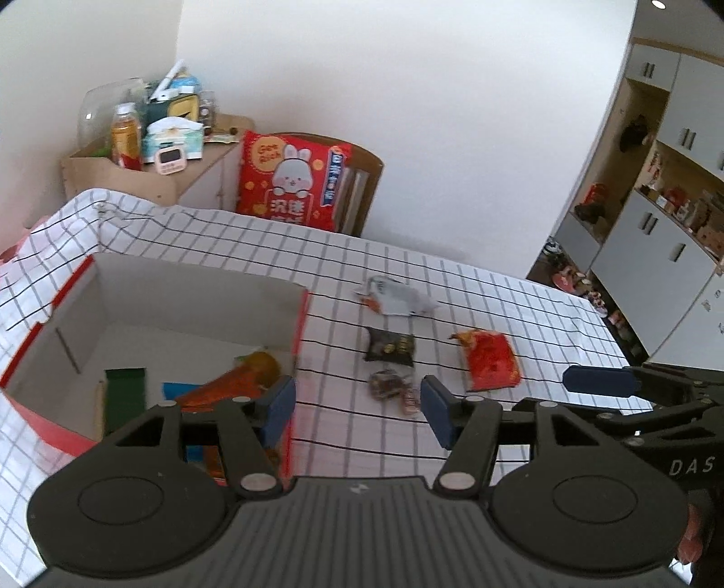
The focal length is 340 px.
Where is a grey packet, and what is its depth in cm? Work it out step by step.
Location: (394, 299)
Opposite edges: (366, 287), (427, 313)
Apparent size = √((427 - 366)² + (313 - 287)²) = 66 px
True size ≈ 10.5 cm
Depth = focal length · true size / apparent size = 340 · 10.5 / 66 = 54.1 cm
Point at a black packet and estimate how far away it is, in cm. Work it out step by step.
Location: (389, 346)
Opposite edges: (368, 344), (414, 350)
Apparent size = √((414 - 368)² + (350 - 344)²) = 46 px
True size ≈ 6.1 cm
Depth = focal length · true size / apparent size = 340 · 6.1 / 46 = 45.1 cm
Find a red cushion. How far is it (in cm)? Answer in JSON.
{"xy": [290, 181], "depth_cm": 103.9}
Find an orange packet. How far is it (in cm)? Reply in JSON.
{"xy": [226, 385], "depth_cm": 29.3}
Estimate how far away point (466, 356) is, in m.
0.464
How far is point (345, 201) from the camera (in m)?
1.193
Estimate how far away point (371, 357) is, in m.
0.427
